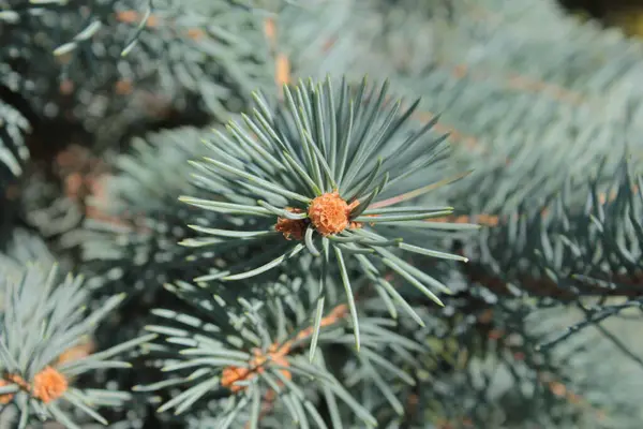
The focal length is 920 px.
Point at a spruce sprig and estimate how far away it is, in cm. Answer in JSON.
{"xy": [324, 187], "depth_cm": 15.2}
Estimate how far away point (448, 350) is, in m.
0.195
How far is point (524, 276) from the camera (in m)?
0.181
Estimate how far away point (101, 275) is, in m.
0.194
